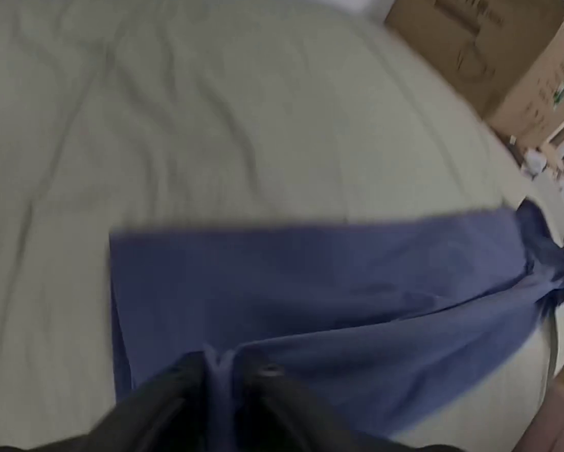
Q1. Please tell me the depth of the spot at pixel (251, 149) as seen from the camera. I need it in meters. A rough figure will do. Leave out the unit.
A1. 0.25

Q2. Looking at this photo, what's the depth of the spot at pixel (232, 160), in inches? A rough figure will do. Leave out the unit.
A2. 9

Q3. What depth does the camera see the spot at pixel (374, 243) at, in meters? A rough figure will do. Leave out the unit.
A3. 0.24

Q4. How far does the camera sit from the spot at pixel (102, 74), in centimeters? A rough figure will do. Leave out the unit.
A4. 24

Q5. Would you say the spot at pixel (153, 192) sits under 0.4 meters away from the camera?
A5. Yes.

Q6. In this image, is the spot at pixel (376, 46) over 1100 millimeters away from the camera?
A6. No.

